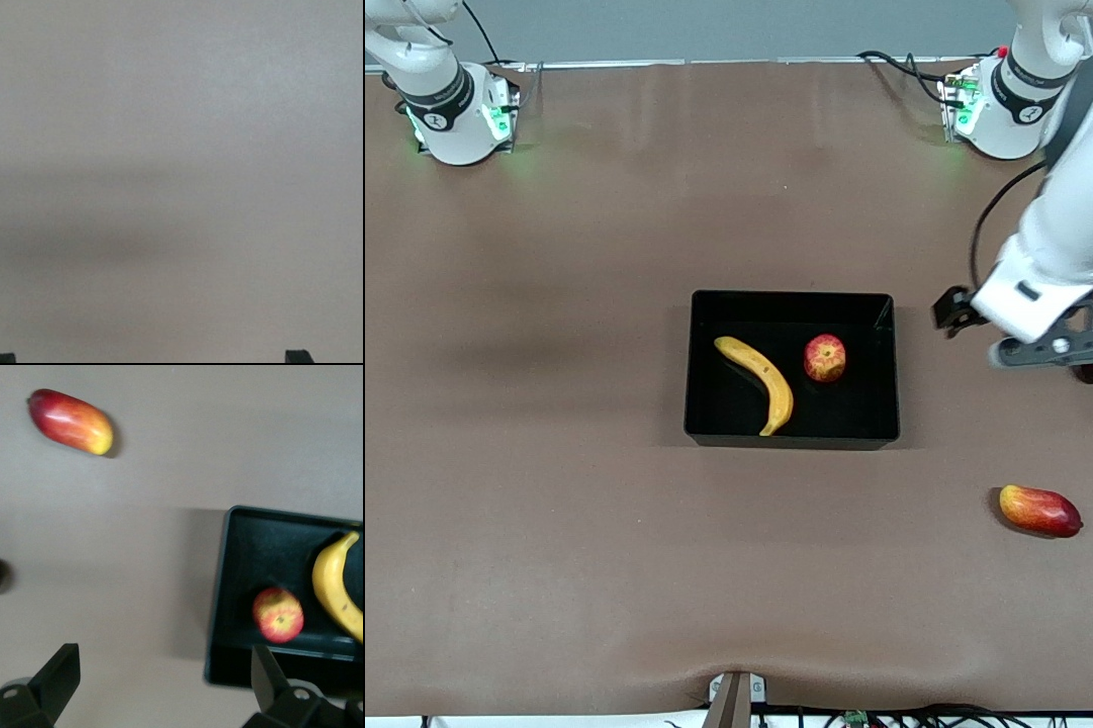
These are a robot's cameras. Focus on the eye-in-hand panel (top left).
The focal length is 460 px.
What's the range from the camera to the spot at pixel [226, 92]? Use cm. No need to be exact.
In camera coordinates, the spot at pixel [226, 92] has a depth of 59cm.
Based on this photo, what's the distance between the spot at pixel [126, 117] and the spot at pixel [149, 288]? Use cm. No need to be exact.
The spot at pixel [126, 117] and the spot at pixel [149, 288] are 24cm apart.
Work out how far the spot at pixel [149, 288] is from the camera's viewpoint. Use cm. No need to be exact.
The z-distance from the camera to the spot at pixel [149, 288] is 63cm.
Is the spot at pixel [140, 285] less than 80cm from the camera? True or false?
True.
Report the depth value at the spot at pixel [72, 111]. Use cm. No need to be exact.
The picture puts the spot at pixel [72, 111] at a depth of 60cm.
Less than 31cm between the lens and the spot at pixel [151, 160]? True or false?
False.
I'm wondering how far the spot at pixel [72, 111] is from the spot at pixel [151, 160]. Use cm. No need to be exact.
Straight-line distance, the spot at pixel [151, 160] to the spot at pixel [72, 111]: 12cm.
